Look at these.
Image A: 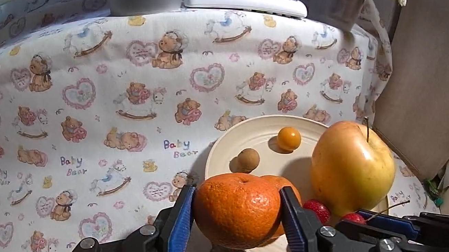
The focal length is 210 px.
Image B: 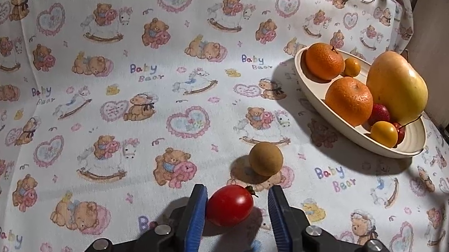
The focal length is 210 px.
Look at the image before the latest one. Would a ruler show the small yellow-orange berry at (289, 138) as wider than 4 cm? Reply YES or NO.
NO

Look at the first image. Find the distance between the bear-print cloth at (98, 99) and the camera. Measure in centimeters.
17.3

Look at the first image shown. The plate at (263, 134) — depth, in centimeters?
25.3

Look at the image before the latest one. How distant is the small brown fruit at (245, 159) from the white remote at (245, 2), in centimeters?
16.5

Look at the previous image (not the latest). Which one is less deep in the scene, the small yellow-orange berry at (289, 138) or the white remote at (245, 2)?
white remote

